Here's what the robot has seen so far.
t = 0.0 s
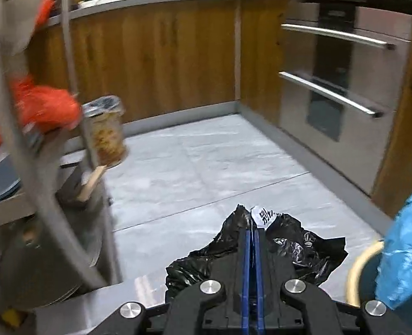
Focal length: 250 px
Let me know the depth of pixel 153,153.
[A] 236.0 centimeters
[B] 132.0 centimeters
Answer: [B]
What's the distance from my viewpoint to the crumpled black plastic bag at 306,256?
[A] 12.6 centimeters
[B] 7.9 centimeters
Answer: [A]
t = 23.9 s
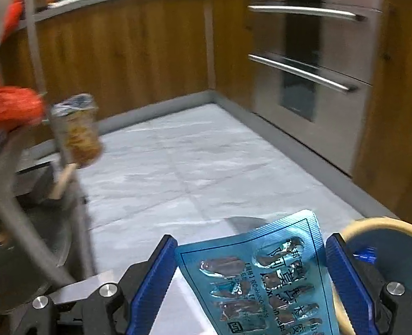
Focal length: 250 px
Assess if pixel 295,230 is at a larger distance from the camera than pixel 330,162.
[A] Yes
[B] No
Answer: [B]
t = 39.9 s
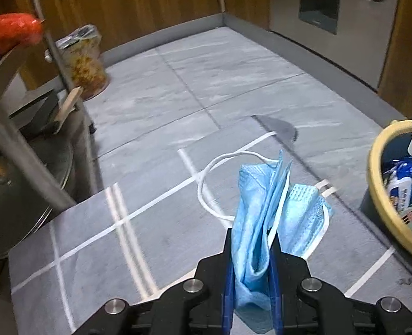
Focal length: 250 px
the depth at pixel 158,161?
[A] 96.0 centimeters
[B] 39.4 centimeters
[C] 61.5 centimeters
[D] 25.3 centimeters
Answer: [B]
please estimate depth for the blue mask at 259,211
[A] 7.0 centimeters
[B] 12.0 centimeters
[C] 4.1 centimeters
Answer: [B]
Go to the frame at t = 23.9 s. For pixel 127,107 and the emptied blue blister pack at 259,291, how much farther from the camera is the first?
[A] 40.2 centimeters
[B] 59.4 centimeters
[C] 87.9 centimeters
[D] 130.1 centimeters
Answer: [D]
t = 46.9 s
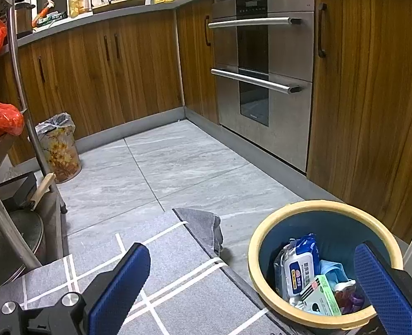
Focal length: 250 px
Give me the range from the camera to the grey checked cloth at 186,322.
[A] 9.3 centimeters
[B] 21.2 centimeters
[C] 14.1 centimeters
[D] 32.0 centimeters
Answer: [D]
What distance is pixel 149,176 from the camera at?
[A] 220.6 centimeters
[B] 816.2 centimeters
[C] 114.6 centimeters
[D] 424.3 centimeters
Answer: [C]
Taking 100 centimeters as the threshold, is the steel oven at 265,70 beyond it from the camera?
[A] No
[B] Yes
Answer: [A]
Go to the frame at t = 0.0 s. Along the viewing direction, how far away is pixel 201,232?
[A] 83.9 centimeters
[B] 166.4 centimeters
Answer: [A]
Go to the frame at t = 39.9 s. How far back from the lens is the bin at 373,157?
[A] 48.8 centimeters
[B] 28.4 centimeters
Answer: [B]
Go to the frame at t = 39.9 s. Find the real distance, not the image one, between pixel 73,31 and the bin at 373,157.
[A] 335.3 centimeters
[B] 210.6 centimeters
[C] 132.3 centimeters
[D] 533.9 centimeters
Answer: [C]
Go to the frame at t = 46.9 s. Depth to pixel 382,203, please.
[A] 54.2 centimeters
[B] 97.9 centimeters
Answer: [A]
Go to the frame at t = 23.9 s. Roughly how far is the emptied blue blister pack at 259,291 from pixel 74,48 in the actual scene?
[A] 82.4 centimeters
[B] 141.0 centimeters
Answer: [B]
